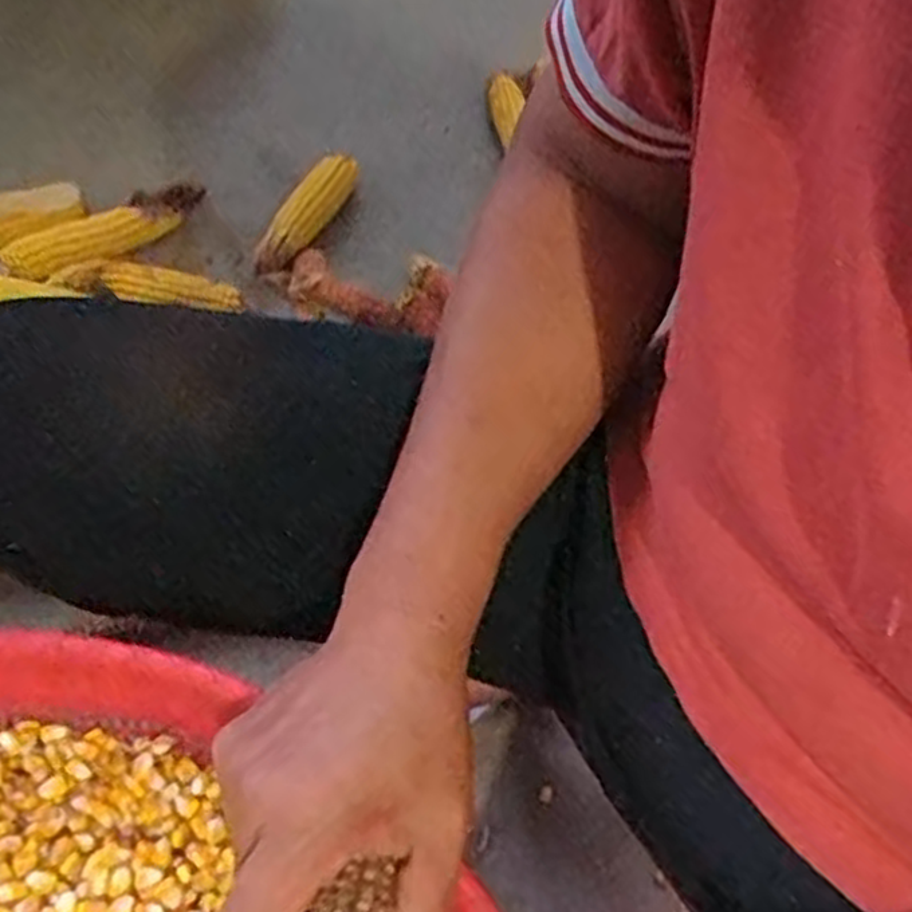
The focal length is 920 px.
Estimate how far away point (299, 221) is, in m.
0.99
